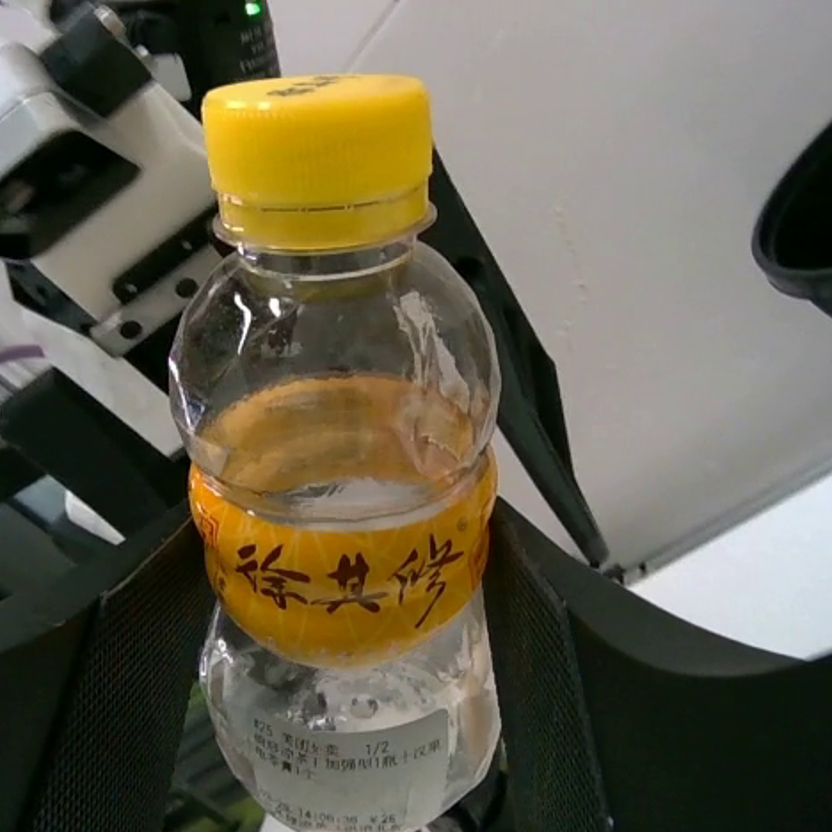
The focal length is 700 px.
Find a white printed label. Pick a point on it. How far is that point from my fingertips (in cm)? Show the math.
Where the fingertips would meet: at (349, 507), depth ≈ 14.9 cm
White printed label: at (372, 783), depth ≈ 12.0 cm
Forward = object depth - fingertip depth = 12.0 - 14.9 = -2.9 cm
Right of the fingertips ≈ 0.5 cm
Down from the fingertips ≈ 4.5 cm
Total distance = √(forward² + right² + down²) = √((-2.9)² + 0.5² + 4.5²) = 5.4 cm
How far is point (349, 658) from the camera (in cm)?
11.0
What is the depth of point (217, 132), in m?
0.090
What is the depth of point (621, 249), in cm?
63.7
